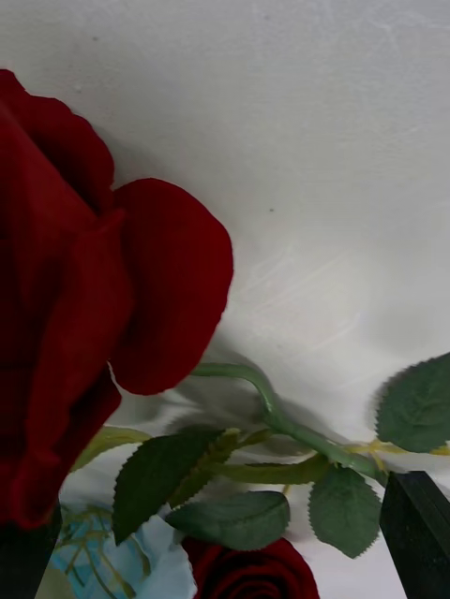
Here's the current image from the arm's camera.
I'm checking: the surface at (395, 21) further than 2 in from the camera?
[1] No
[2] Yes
[2] Yes
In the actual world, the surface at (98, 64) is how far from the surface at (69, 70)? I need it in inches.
0.3 in
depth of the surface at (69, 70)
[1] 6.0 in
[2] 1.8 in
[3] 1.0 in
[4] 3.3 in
[4] 3.3 in
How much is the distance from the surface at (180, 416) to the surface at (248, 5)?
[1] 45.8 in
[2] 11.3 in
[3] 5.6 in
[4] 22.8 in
[3] 5.6 in
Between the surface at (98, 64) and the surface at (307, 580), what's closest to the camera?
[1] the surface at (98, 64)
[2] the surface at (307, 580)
[1] the surface at (98, 64)
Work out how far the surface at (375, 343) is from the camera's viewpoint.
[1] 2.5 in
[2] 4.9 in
[2] 4.9 in
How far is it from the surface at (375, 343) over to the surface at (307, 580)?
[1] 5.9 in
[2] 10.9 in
[1] 5.9 in
